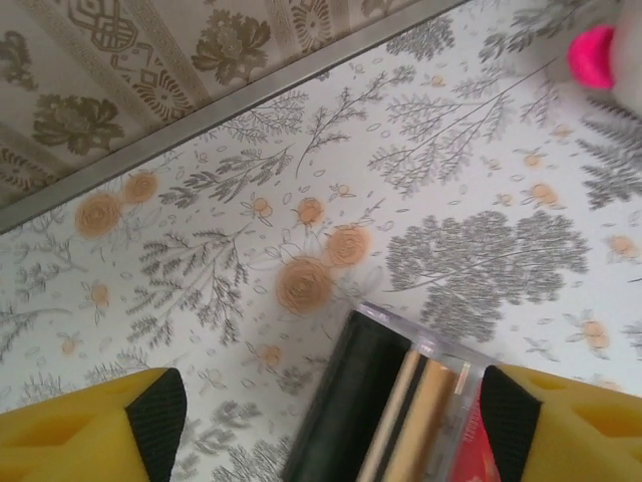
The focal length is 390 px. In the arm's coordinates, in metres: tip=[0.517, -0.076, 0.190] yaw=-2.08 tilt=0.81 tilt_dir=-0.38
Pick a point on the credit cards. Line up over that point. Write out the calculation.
Credit cards: at (402, 421)
Spot straight below the gripper: (359, 384)
Error right in the picture ≈ 0.020 m
Error up in the picture ≈ -0.017 m
Picture right, in the arm's axes = (cos(yaw), sin(yaw)) = (cos(-2.08), sin(-2.08)) = (-0.487, -0.873)
Picture up, in the arm's axes = (-sin(yaw), cos(yaw)) = (0.873, -0.487)
Move = error right · picture right + error up · picture up = 0.020 · (-0.487, -0.873) + (-0.017) · (0.873, -0.487) = (-0.025, -0.009) m
New position = tip + move = (0.517, -0.076) + (-0.025, -0.009) = (0.492, -0.085) m
Length of the move = √((-0.025)² + (-0.009)²) = 0.027 m
Lined up before moving (within 0.02 m)? 0.027 ≥ 0.02, so no
